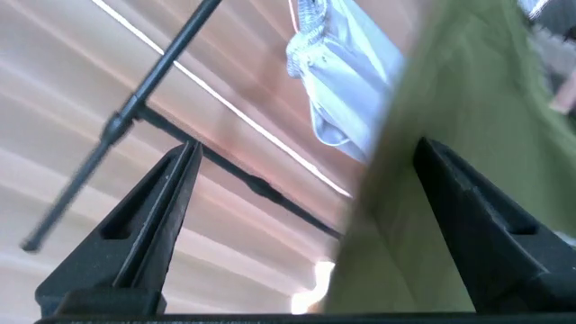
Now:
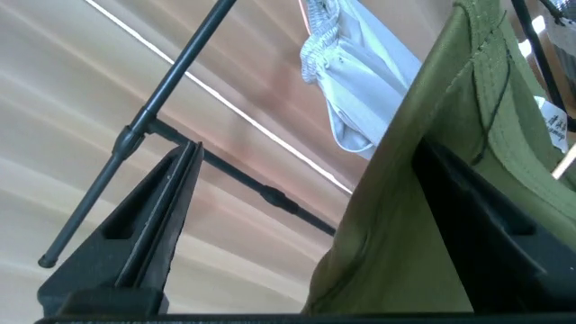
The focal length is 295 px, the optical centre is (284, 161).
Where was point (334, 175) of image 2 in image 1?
[316, 166]
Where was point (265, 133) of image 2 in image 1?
[252, 125]
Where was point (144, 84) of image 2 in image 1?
[133, 72]
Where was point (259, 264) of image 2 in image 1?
[242, 252]
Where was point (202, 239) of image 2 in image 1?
[186, 227]
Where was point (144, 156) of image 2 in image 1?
[131, 143]
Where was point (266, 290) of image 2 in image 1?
[249, 277]
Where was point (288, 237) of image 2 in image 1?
[271, 226]
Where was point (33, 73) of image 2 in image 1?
[20, 56]
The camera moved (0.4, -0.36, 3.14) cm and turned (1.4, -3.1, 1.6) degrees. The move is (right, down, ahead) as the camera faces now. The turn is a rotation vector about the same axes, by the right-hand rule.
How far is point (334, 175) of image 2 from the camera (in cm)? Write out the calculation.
Same point in image 1: (316, 166)
Lens distortion: small
With the camera's turn undone = (316, 166) rotated by (-1.4, 3.1, -1.6) degrees = (333, 172)
Shift in y = 172 - 175 = -3 px, too small to triangulate
Estimated depth ~ 103.7 cm
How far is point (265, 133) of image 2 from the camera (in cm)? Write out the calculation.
Same point in image 1: (252, 125)
Lens distortion: small
With the camera's turn undone = (252, 125) rotated by (-1.4, 3.1, -1.6) degrees = (267, 133)
Shift in x = 267 - 265 = 2 px, too small to triangulate
Estimated depth ~ 87.4 cm
